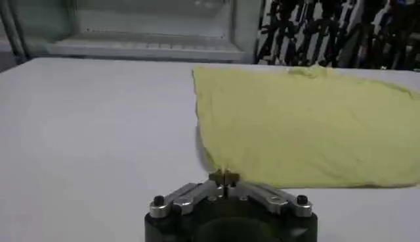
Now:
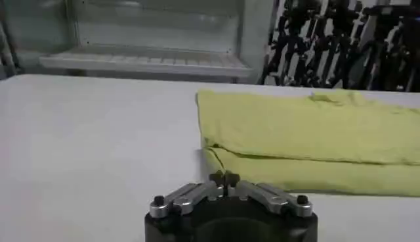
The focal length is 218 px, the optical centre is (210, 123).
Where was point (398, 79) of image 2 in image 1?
[385, 60]
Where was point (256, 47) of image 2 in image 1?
[248, 32]
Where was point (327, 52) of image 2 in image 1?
[316, 35]
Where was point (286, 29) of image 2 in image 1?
[277, 13]
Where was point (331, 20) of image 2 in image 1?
[320, 4]
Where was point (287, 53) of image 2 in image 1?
[278, 37]
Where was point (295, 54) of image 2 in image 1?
[285, 37]
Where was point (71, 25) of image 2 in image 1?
[71, 13]
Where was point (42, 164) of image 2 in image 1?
[76, 119]
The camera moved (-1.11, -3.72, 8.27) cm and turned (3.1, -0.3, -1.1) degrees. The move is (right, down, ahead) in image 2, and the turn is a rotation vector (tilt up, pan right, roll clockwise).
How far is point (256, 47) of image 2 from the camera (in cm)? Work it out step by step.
In image 1: (248, 32)
Lens distortion: small
With the camera's turn undone = (248, 32) rotated by (-3.1, 0.3, 1.1) degrees = (250, 46)
Parallax in x = 250 - 256 = -6 px, too small to triangulate
Depth ~ 95.6 cm
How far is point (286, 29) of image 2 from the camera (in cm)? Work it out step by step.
In image 1: (277, 13)
Lens distortion: small
With the camera's turn undone = (277, 13) rotated by (-3.1, 0.3, 1.1) degrees = (278, 29)
Parallax in x = 278 - 286 = -8 px, too small to triangulate
Depth ~ 114.4 cm
